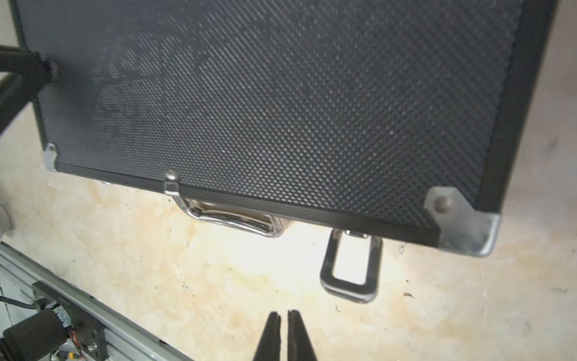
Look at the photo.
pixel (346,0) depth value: 7.8 cm
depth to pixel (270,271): 19.3 cm
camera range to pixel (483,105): 6.9 cm
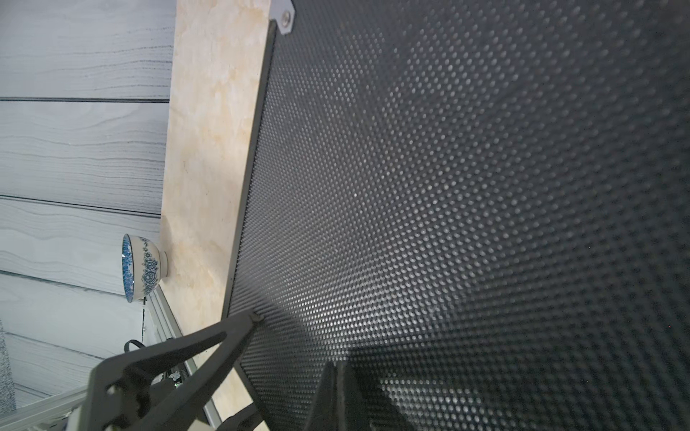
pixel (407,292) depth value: 8.2 cm
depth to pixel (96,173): 45.1 cm
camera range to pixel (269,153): 13.0 cm
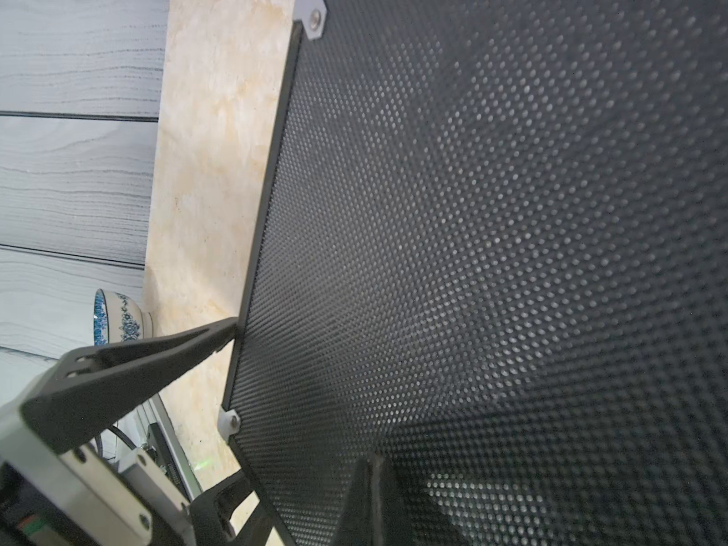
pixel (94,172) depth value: 46.5 cm
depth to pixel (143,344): 14.9 cm
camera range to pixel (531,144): 6.7 cm
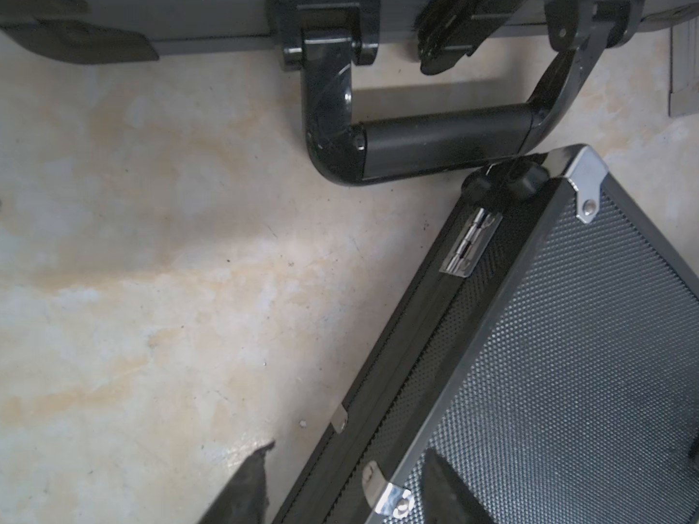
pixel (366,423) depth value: 14.5 cm
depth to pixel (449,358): 12.9 cm
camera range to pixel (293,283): 15.9 cm
